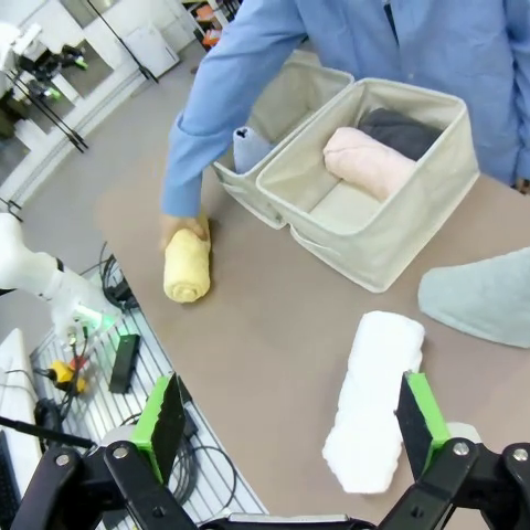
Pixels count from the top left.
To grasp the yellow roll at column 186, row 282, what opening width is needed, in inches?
3.1 inches

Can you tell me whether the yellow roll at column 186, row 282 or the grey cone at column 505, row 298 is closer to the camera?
The grey cone

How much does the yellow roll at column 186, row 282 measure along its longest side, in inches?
5.3 inches

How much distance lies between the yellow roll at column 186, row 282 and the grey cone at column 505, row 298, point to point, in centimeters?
48.8 centimeters

